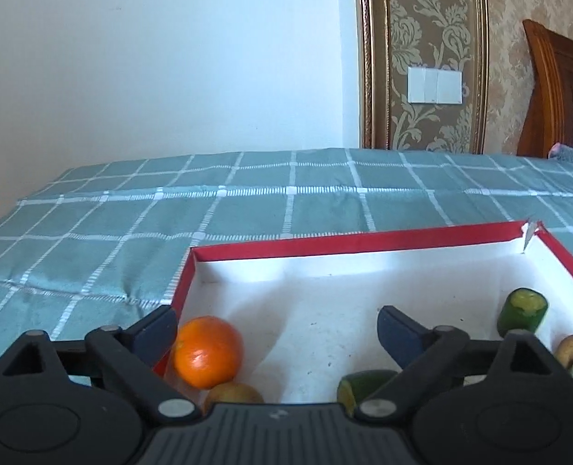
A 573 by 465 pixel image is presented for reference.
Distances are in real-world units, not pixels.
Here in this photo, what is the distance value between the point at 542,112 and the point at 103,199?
45.68 inches

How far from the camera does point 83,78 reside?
0.637m

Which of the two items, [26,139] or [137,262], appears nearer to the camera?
[137,262]

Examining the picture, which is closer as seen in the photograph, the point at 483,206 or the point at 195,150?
the point at 483,206

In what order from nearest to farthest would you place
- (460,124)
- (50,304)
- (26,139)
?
(50,304) < (26,139) < (460,124)

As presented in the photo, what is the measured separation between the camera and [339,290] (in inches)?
10.20

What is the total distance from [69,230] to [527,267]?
505 millimetres

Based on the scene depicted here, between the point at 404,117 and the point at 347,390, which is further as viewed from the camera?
the point at 404,117

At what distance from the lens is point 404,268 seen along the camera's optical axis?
0.898 ft

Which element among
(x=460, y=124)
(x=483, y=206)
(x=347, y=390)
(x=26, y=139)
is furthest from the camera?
(x=460, y=124)

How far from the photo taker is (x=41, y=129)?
661 mm

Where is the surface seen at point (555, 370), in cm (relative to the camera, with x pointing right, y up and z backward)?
(7.2, -3.7, -6.5)

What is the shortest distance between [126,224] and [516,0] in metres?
1.210

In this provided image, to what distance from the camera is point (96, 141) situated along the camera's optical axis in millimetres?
715

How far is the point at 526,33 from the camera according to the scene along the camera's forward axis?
0.761m

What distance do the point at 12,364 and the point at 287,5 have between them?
822 millimetres

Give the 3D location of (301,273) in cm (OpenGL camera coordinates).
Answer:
(1.2, -3.3, -27.3)

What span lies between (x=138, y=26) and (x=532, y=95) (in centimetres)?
114.5

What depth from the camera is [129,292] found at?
0.269 metres

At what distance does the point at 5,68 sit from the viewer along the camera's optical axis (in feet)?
1.830

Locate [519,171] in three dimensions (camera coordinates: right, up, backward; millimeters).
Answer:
(394, 100, -478)

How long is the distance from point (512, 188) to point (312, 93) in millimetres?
523

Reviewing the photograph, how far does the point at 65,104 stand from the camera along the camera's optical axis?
652 millimetres
